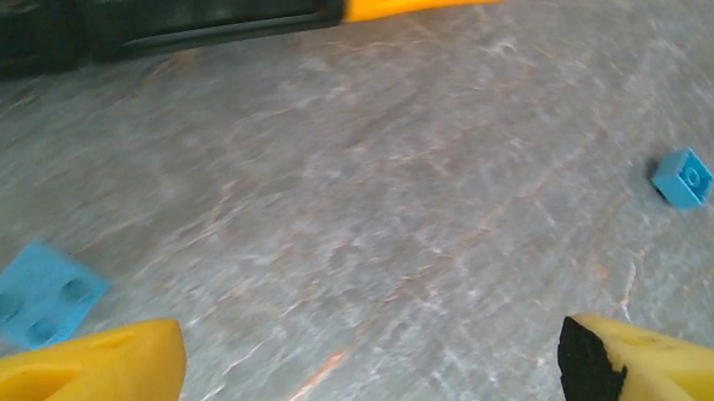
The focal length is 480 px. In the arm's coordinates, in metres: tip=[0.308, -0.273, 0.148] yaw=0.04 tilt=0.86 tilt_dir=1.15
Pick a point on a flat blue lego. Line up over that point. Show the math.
Flat blue lego: pixel (40, 293)
Spot straight below the gripper: (235, 326)
Offset right in the picture ≈ -0.075 m
Offset up in the picture ≈ 0.013 m
Picture right, in the arm's axes = (cos(yaw), sin(yaw)) = (cos(0.04), sin(0.04)) = (0.999, 0.040)
Picture up, in the arm's axes = (-sin(yaw), cos(yaw)) = (-0.040, 0.999)
Move = offset right × picture right + offset up × picture up = -0.075 × (0.999, 0.040) + 0.013 × (-0.040, 0.999) = (-0.075, 0.010) m
Goal = tip + move = (0.308, -0.273) + (-0.075, 0.010) = (0.233, -0.263) m
Distance to move = √((-0.075)² + 0.010²) = 0.076 m
Lined up to begin with (within 0.02 m)? 0.076 ≥ 0.02, so no
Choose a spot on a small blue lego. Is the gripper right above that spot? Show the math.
Small blue lego: pixel (683, 176)
Spot straight below the gripper: (235, 326)
Offset right in the picture ≈ 0.306 m
Offset up in the picture ≈ 0.096 m
Picture right, in the arm's axes = (cos(yaw), sin(yaw)) = (cos(0.04), sin(0.04)) = (0.999, 0.040)
Picture up, in the arm's axes = (-sin(yaw), cos(yaw)) = (-0.040, 0.999)
Move = offset right × picture right + offset up × picture up = 0.306 × (0.999, 0.040) + 0.096 × (-0.040, 0.999) = (0.302, 0.108) m
Goal = tip + move = (0.308, -0.273) + (0.302, 0.108) = (0.610, -0.165) m
Distance to move = √(0.302² + 0.108²) = 0.321 m
Lined up (within 0.02 m)? 0.321 ≥ 0.02, so no
